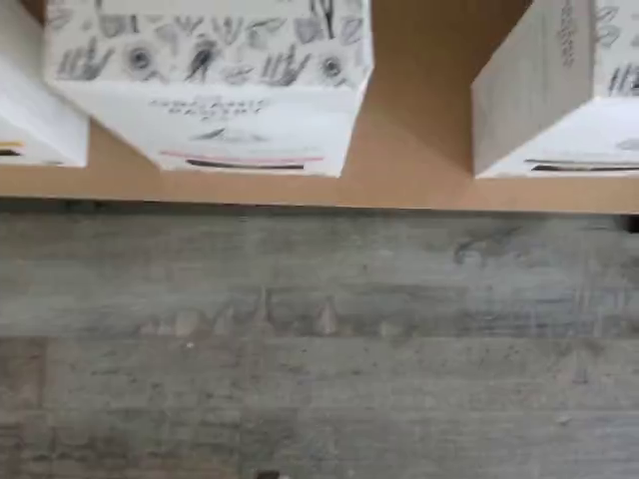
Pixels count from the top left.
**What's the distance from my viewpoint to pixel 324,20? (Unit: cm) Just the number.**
22.4

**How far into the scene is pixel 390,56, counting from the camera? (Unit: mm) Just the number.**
412

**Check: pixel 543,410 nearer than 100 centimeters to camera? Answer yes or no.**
yes

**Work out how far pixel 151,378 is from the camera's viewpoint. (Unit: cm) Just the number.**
46.1

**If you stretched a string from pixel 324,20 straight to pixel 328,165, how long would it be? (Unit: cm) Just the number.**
14.6

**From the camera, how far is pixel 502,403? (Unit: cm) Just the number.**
46.6

